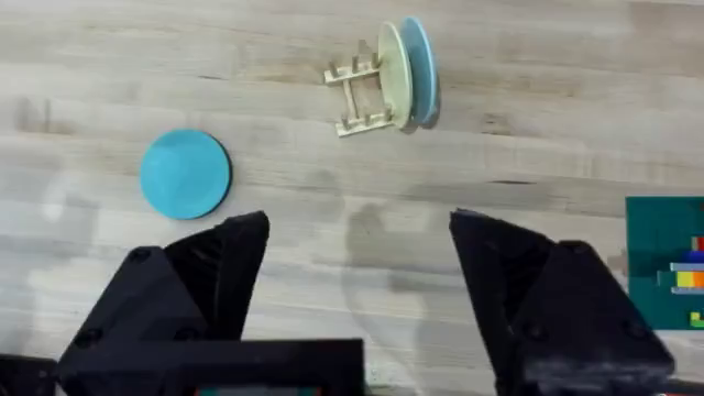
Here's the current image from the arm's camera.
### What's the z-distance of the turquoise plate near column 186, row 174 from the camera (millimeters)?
Roughly 513 millimeters.

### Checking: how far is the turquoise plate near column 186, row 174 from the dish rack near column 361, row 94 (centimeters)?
Roughly 24.5 centimeters.

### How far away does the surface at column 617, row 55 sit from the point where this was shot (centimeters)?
Roughly 50.1 centimeters.

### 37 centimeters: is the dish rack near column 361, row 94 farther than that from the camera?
Yep.

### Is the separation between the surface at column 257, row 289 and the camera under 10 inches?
Nope.

